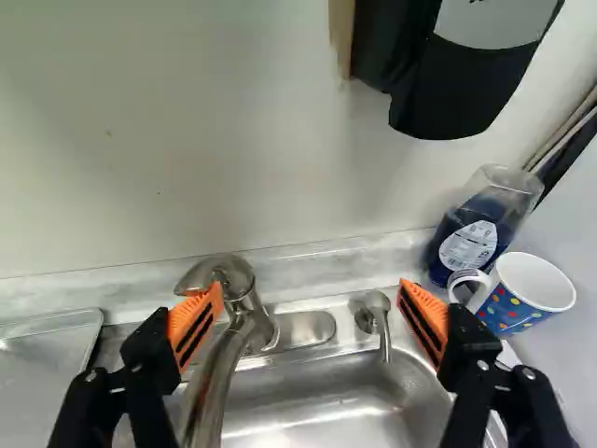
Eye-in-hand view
To centre the faucet in a zoomed-in view, which direction should the image itself be dragged, right or left? Answer: Right
To get the polka-dot cup out of the picture by the shortest sideways route, do I slide it right or left? Answer: Right
If this photo were rotated 90 degrees counterclockwise, would the faucet end up above or below the bottle at (478, 228)? Answer: Below
If arms enter from the left and right edges of the photo and the nearer arm always does the grasp, should the right arm take the bottle at (478, 228)? Answer: Yes
If an editor dragged the two together until they overlapped, respecting occlusion by depth, which of the bottle at (478, 228) or the faucet would stay fully visible? Answer: The faucet
Of the statements the polka-dot cup is nearer or the faucet is nearer, regarding closeness to the lens, which one is an error? Answer: The polka-dot cup is nearer
